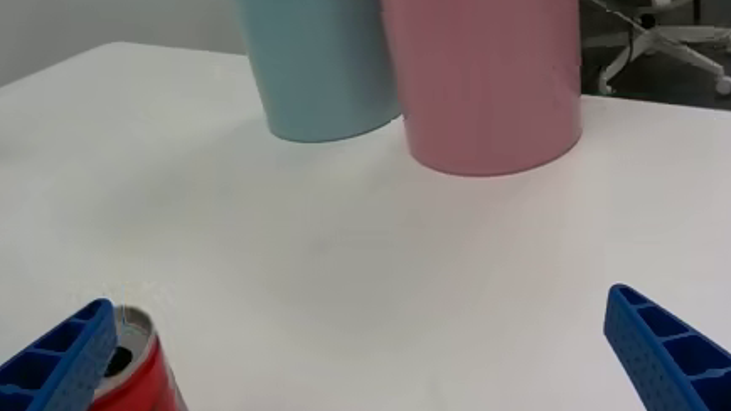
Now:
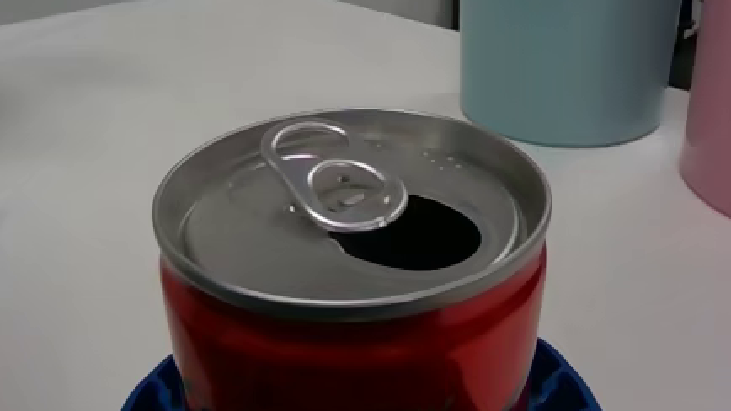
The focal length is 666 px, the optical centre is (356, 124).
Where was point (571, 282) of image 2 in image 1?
[320, 230]
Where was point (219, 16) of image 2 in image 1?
[88, 82]
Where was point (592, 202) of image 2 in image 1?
[346, 175]
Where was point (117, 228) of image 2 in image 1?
[20, 267]
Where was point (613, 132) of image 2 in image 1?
[369, 121]
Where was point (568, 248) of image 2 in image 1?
[323, 209]
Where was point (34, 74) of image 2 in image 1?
out of view
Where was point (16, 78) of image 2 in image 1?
out of view
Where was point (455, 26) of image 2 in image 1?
hidden
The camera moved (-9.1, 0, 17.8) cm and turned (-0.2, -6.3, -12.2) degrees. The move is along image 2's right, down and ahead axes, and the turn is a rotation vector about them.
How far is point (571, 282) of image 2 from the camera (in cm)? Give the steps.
In image 1: (320, 230)
Lens distortion: small
Without the rotation = (320, 230) rotated by (0.2, 6.3, 12.2) degrees = (371, 225)
Parallax in x = 371 - 571 = -200 px
Pixels from centre = 371 - 356 = 15 px
Depth = (focal length * move right - pixels from centre * move ahead) / parallax = (666 * (-9.1) - 15 * 17.8) / (-200) = (-6060.6 - 267) / (-200) = -6327.6 / (-200) = 31.6 cm
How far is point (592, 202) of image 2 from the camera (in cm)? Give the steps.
In image 1: (346, 175)
Lens distortion: small
Without the rotation = (346, 175) rotated by (0.2, 6.3, 12.2) degrees = (408, 177)
Parallax in x = 408 - 592 = -184 px
Pixels from centre = 408 - 356 = 52 px
Depth = (focal length * move right - pixels from centre * move ahead) / parallax = (666 * (-9.1) - 52 * 17.8) / (-184) = (-6060.6 - 925.6) / (-184) = -6986.2 / (-184) = 38.0 cm
